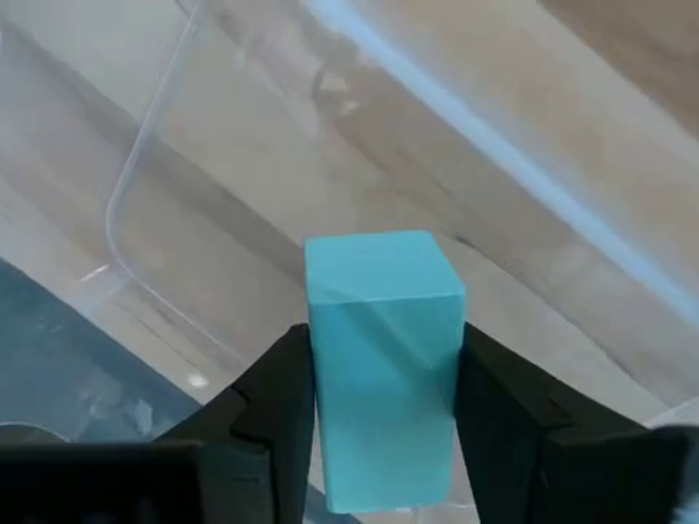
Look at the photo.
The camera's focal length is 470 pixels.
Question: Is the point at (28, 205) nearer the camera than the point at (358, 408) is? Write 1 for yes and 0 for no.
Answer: 0

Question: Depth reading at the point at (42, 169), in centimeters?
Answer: 16.2 cm

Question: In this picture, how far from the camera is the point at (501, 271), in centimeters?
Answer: 13.6 cm

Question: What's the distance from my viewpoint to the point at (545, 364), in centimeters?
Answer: 14.6 cm

